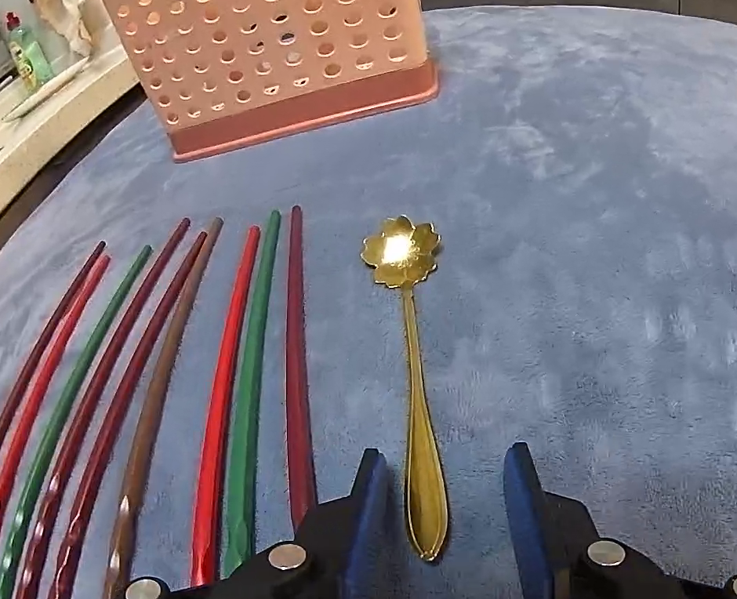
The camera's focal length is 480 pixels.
How distant is the spot at pixel [226, 560] from the spot at pixel [201, 304], in centimetres? 11 cm
Distance from camera: which is greater, the spot at pixel [604, 35] or the spot at pixel [132, 382]? the spot at pixel [604, 35]
Give me the depth of the spot at pixel [187, 585]. Measure in centimetres. 11 cm
Compute the depth of the spot at pixel [201, 304] in camera coordinates. Measure in centimetres. 20 cm
Next: the spot at pixel [96, 177] or the spot at pixel [226, 560], which is closer to the camera? the spot at pixel [226, 560]
So how far away from us is the spot at pixel [76, 208] in this picture, in centimetres? 33 cm
